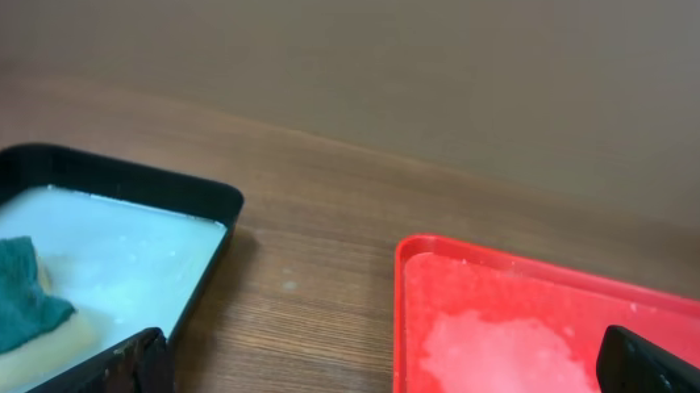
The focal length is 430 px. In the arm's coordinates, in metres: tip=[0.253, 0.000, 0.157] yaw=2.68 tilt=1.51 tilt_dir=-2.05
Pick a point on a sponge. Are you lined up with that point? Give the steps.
Sponge: pixel (26, 330)
Where the gripper would land if lowered vertically: below the picture
Gap right in the picture ≈ -0.154 m
Gap up in the picture ≈ 0.090 m
Picture right, in the arm's axes = (cos(yaw), sin(yaw)) = (cos(2.68), sin(2.68)) = (-0.895, 0.445)
Picture up, in the arm's axes = (-sin(yaw), cos(yaw)) = (-0.445, -0.895)
Move = gap right * picture right + gap up * picture up = -0.154 * (-0.895, 0.445) + 0.090 * (-0.445, -0.895) = (0.098, -0.149) m
New position = tip + move = (0.253, 0.000) + (0.098, -0.149) = (0.351, -0.149) m
Distance to move = sqrt(0.098^2 + (-0.149)^2) = 0.178 m
Lined up (within 0.02 m)? 0.178 >= 0.02, so no
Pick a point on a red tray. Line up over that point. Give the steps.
Red tray: pixel (504, 316)
Where the gripper would land if lowered vertically: below the picture
Gap right in the picture ≈ 0.158 m
Gap up in the picture ≈ 0.215 m
Picture right, in the arm's axes = (cos(yaw), sin(yaw)) = (cos(2.68), sin(2.68)) = (-0.895, 0.445)
Picture up, in the arm's axes = (-sin(yaw), cos(yaw)) = (-0.445, -0.895)
Move = gap right * picture right + gap up * picture up = 0.158 * (-0.895, 0.445) + 0.215 * (-0.445, -0.895) = (-0.237, -0.122) m
New position = tip + move = (0.253, 0.000) + (-0.237, -0.122) = (0.016, -0.122) m
Distance to move = sqrt((-0.237)^2 + (-0.122)^2) = 0.267 m
Already lined up (within 0.02 m)? 0.267 >= 0.02, so no
